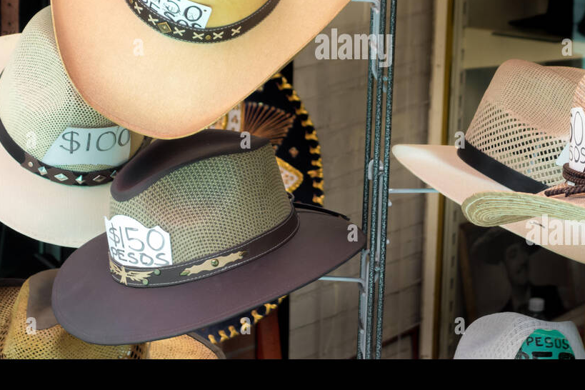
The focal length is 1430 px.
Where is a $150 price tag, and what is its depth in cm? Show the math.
Position in the image: (137, 243)
Endpoints: (106, 228), (171, 259)
Span in the image = sqrt((171 - 106)**2 + (259 - 228)**2) = 72 px
True span ~ 7.1 cm
Distance = focal length * true span / span in the image = 1430 * 7.1 / 72 = 141.0 cm
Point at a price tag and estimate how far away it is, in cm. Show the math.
Position in the image: (90, 147)
Endpoints: (44, 153), (130, 142)
Span in the image = sqrt((130 - 44)**2 + (153 - 142)**2) = 87 px
True span ~ 9.1 cm
Distance = focal length * true span / span in the image = 1430 * 9.1 / 87 = 149.6 cm
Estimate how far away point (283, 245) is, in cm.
144.8
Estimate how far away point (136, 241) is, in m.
1.38
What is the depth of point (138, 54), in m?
1.30
